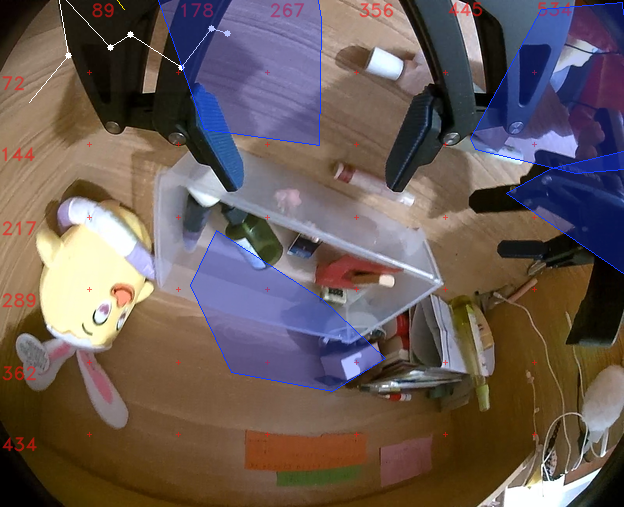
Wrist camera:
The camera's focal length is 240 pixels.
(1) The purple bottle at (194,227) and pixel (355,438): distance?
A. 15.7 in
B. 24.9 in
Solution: A.
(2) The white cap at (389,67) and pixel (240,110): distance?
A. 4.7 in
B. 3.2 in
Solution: A.
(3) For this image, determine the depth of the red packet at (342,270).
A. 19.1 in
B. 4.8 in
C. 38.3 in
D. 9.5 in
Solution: D.
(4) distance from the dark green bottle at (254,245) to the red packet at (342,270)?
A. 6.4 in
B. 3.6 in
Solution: B.
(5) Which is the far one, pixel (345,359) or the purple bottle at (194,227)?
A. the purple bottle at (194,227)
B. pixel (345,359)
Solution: B.
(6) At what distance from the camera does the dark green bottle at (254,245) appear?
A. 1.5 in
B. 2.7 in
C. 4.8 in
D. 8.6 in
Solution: D.
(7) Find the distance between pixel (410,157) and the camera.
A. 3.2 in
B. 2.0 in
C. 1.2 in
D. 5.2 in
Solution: A.
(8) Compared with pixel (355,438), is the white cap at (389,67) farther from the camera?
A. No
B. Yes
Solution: A.
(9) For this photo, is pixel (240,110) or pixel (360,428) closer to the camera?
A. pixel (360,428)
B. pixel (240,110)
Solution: B.
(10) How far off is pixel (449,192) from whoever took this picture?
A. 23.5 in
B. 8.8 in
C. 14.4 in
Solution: B.
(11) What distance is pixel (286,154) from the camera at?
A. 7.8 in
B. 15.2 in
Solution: A.
